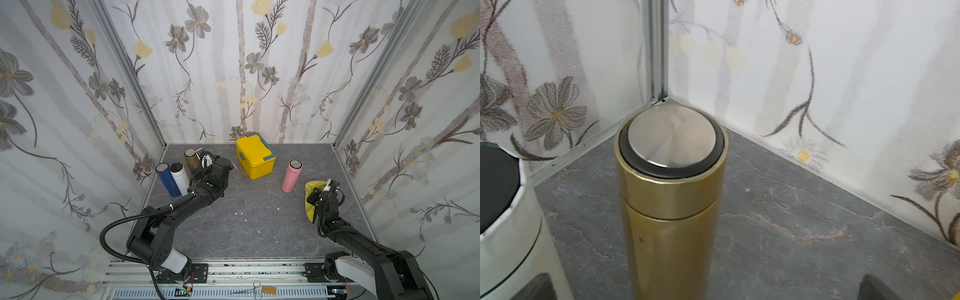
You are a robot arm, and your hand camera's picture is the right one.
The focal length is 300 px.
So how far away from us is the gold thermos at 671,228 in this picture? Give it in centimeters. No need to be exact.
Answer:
17 cm
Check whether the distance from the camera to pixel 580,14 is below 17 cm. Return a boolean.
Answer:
False
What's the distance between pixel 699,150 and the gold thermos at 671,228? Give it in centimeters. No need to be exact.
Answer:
4 cm
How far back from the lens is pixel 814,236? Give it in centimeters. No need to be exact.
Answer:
38 cm
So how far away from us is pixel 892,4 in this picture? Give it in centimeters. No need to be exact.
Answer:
34 cm
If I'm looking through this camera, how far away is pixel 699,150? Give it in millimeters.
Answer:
159 mm
